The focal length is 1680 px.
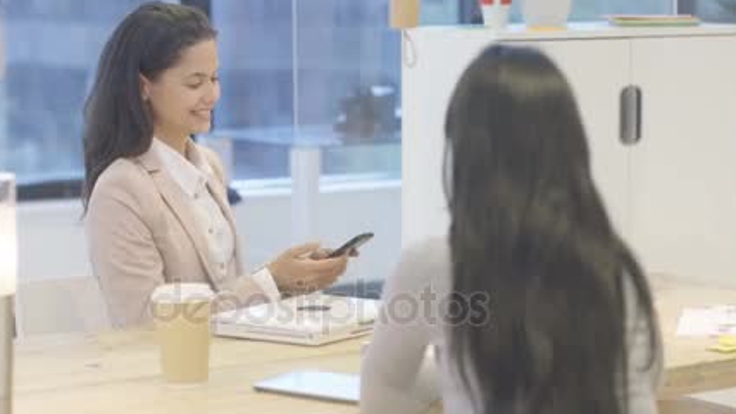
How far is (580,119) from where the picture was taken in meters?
2.16

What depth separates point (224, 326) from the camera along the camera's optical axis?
9.92ft

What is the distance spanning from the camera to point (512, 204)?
2139 millimetres

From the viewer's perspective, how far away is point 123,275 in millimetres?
3240

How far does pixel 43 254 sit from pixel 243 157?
2.72ft

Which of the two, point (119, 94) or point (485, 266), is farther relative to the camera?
point (119, 94)

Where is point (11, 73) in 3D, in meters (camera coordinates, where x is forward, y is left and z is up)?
(5.48, 1.17, 0.44)

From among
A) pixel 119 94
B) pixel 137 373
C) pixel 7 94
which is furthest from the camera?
pixel 7 94

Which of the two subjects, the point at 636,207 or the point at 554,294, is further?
the point at 636,207

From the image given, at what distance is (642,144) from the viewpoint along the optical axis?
15.5ft

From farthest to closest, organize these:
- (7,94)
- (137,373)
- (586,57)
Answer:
(7,94), (586,57), (137,373)

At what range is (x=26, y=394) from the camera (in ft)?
8.47

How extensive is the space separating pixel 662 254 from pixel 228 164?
1825mm

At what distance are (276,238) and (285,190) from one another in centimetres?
18

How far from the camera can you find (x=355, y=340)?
298cm

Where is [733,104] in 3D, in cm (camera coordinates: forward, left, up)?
(485, -105, 29)

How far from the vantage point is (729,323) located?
3.05 metres

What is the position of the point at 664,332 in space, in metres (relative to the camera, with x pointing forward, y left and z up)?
(3.01, -0.53, -0.22)

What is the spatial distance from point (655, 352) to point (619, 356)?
0.09 m

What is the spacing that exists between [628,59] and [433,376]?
7.70 ft

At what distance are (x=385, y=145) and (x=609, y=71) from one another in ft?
5.89

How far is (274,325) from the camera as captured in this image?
298 cm
